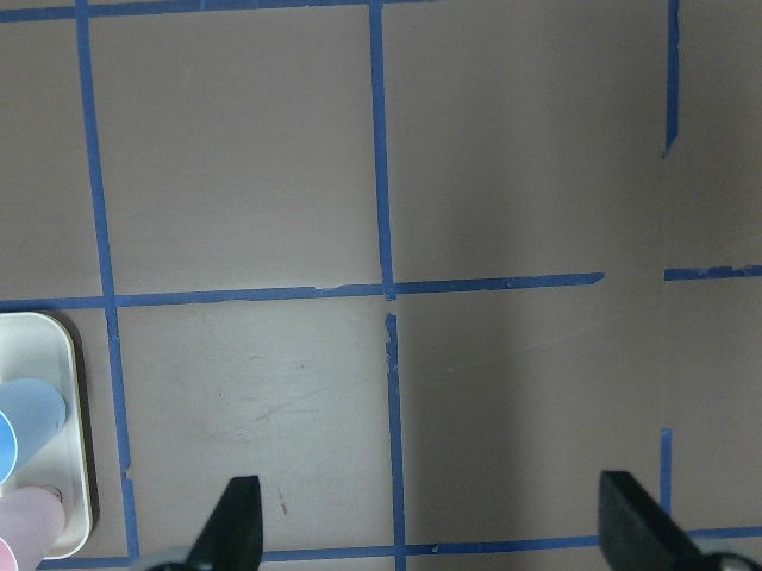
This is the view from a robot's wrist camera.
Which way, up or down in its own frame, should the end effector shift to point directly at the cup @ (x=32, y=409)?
down
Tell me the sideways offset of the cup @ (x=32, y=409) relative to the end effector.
290 millimetres to the left
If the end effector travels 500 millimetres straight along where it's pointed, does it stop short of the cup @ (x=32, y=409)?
no
